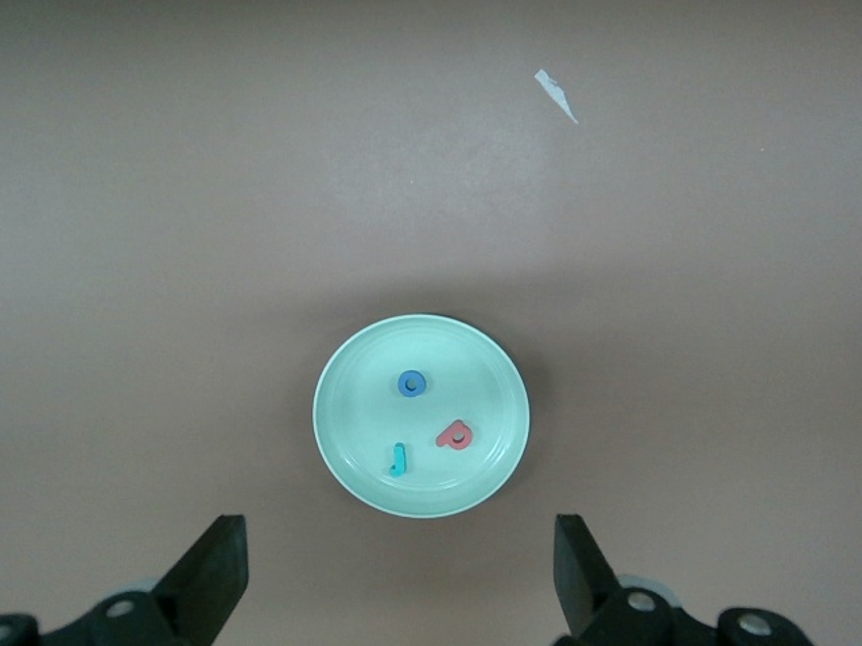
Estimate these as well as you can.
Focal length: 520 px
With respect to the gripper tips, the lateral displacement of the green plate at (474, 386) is 4.6 centimetres to the right.
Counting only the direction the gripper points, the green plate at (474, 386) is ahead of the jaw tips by 32.1 centimetres.
